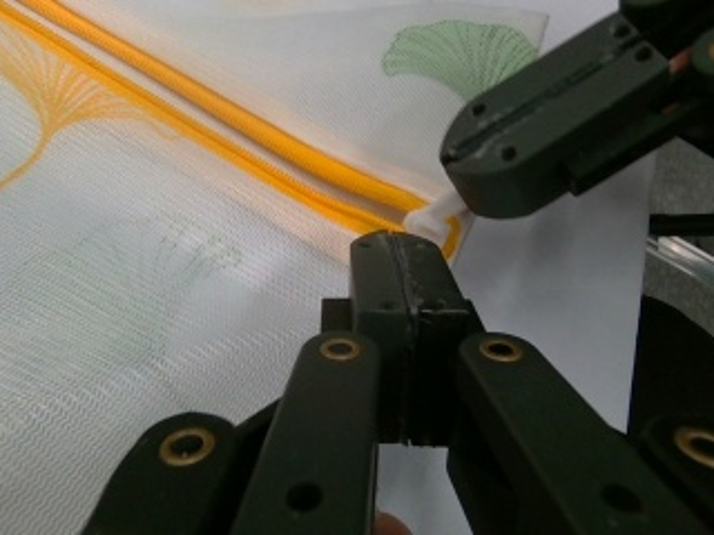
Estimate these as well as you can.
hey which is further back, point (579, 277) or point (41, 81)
Point (579, 277) is further.

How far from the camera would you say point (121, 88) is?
The depth is 11.7 centimetres.

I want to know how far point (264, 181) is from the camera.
Close to 11.6 centimetres.

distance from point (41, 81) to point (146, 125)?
Looks like 2.6 centimetres.

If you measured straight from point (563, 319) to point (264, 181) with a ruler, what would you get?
Estimated: 8.2 centimetres.

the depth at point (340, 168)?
I'd estimate 12.1 centimetres.

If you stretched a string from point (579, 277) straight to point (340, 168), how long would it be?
Straight line: 7.0 centimetres.

